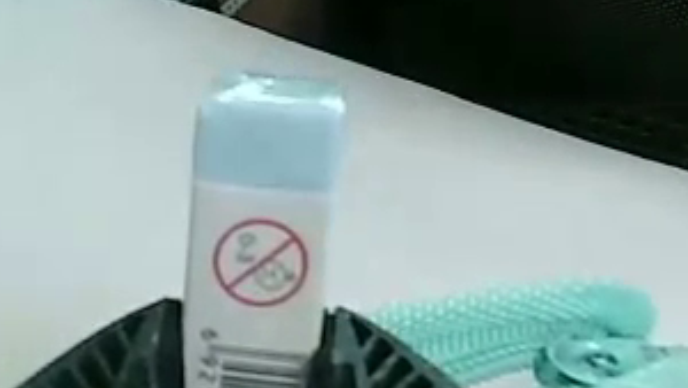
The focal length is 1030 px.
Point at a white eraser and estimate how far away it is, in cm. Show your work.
Position in the image: (258, 315)
Endpoints: (184, 323), (317, 335)
Span in the image = sqrt((317 - 184)**2 + (335 - 323)**2) = 134 px
Physical span ~ 1.7 cm
Depth = focal length * physical span / span in the image = 1030 * 1.7 / 134 = 13.1 cm
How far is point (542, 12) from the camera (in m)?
0.517
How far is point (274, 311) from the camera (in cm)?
13.2
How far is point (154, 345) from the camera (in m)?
0.126
